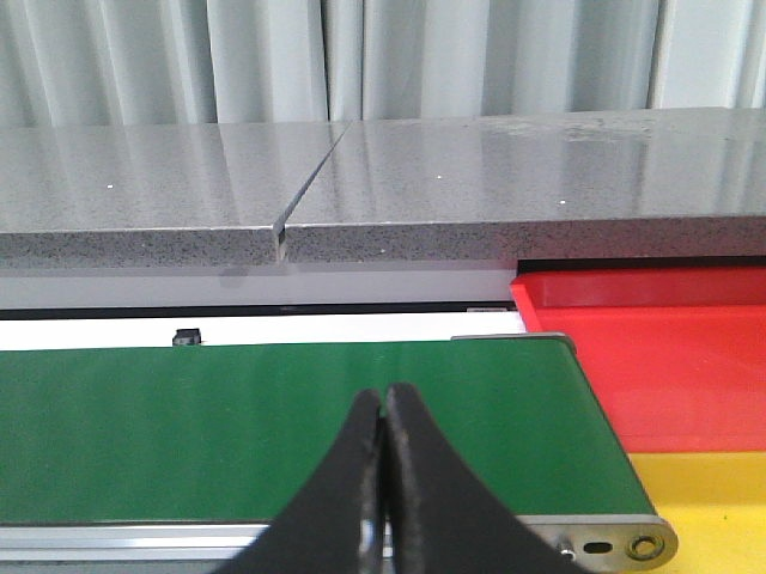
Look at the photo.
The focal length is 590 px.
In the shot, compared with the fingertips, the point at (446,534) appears lower.
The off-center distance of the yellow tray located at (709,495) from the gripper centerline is 18 centimetres to the right.
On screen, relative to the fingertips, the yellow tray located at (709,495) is lower.
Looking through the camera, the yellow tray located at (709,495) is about 34 centimetres away.
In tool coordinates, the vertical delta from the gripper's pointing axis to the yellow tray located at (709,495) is 17 centimetres down.
